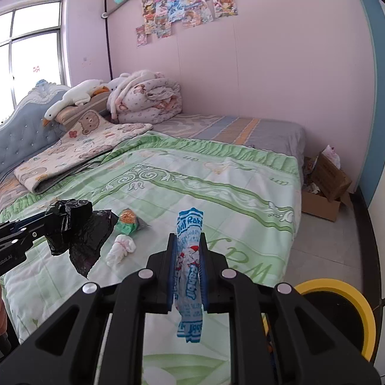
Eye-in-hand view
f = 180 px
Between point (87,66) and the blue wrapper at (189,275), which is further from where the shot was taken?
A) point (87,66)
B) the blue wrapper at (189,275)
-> A
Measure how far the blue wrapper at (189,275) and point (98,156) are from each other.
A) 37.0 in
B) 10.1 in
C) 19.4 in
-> A
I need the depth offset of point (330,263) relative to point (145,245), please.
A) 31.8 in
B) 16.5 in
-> B
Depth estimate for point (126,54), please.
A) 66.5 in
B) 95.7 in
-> A
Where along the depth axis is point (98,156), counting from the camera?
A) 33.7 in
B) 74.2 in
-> A
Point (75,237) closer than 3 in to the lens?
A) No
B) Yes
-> A
